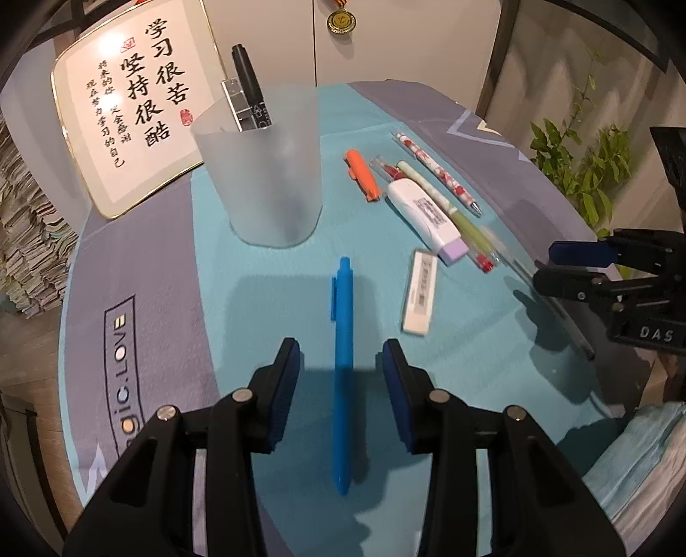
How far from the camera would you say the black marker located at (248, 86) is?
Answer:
124 mm
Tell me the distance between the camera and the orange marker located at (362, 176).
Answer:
209 mm
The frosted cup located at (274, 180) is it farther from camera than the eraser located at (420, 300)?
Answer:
No
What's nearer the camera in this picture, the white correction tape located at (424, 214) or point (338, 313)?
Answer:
Point (338, 313)
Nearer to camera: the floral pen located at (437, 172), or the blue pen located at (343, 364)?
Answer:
The blue pen
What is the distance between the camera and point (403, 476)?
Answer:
108 mm
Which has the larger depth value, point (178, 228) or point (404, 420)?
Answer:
Point (178, 228)
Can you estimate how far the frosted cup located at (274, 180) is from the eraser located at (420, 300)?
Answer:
108 mm
